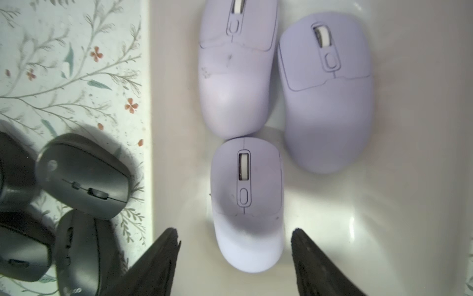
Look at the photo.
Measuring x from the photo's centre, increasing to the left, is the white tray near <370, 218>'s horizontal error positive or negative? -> negative
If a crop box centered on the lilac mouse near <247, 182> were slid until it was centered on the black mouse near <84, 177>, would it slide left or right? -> left
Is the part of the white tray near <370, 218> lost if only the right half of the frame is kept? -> no
